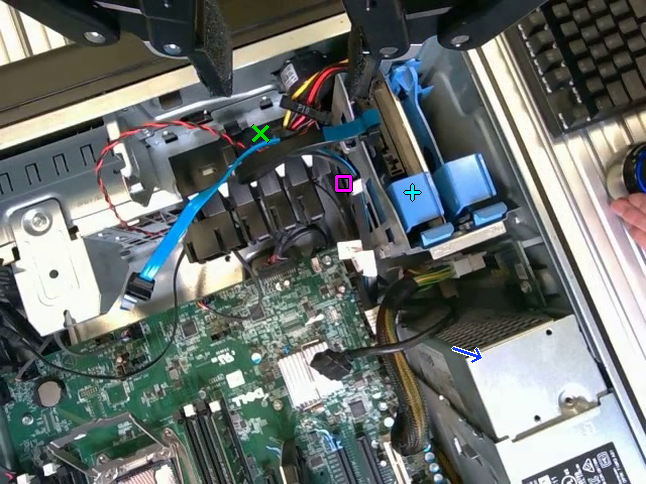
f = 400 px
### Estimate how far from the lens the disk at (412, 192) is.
It's 0.219 m away.

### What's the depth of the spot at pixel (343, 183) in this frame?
Maybe 0.330 m.

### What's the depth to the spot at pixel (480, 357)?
The spot at pixel (480, 357) sits about 0.201 m away.

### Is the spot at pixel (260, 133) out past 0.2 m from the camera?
yep

